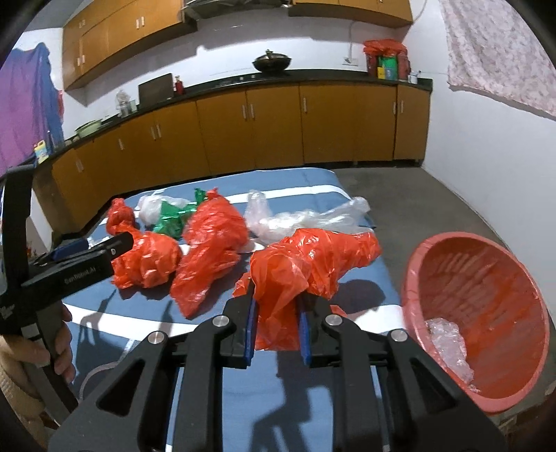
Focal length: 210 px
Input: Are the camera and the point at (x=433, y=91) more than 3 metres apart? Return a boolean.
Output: False
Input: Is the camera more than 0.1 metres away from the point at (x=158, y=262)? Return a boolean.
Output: True
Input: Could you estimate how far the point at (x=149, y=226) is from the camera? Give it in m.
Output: 0.347 metres or so.
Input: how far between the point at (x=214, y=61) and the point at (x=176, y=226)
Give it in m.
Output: Somewhere around 2.013 metres.
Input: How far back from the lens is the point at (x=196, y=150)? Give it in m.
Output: About 1.518 metres.
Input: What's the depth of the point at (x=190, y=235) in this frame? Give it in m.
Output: Roughly 0.232 metres from the viewpoint.
